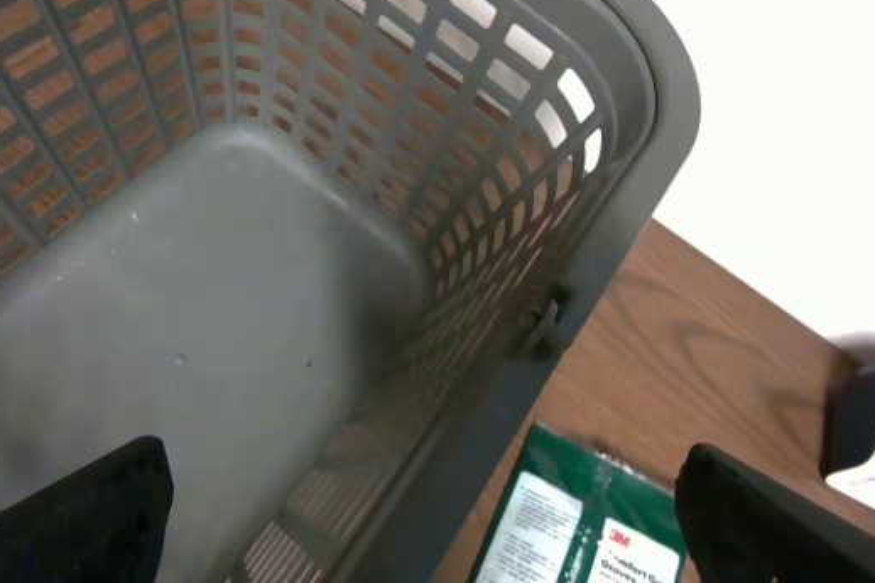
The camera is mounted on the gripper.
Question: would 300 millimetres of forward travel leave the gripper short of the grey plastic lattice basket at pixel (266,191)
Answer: yes

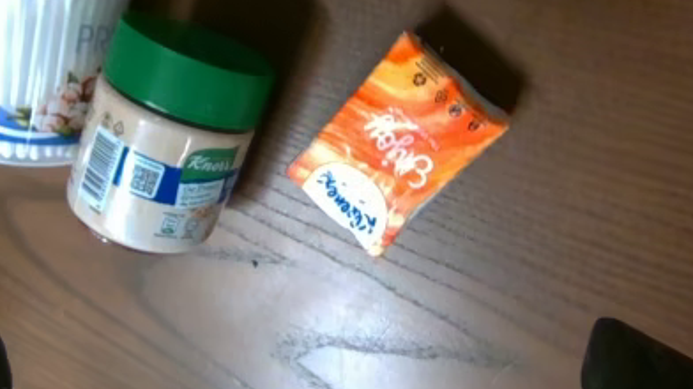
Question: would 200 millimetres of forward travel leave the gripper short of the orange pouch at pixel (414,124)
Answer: no

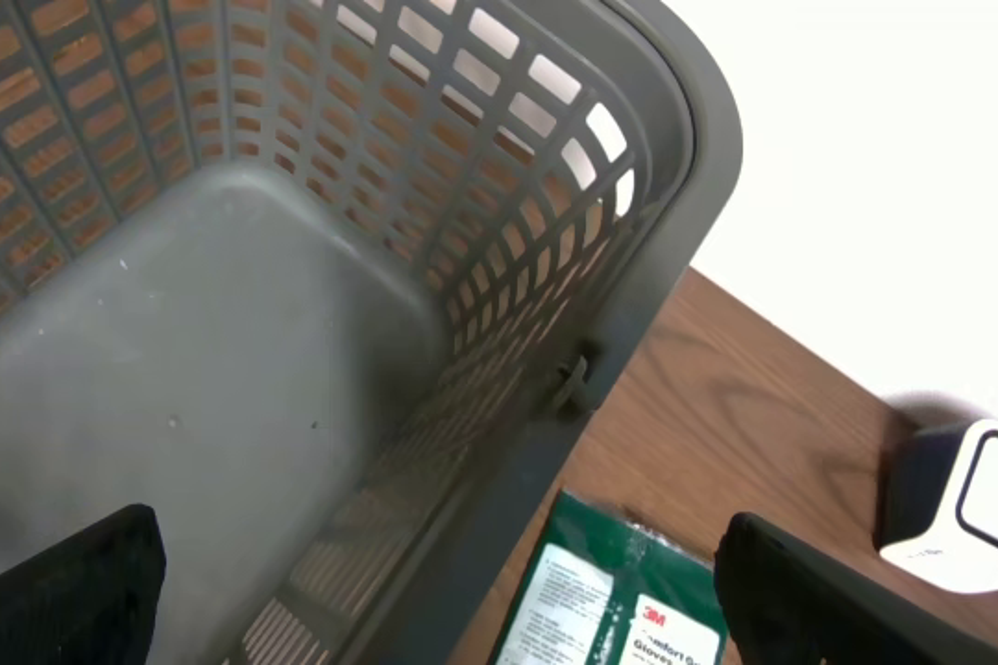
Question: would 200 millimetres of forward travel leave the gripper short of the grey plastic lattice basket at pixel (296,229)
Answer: yes

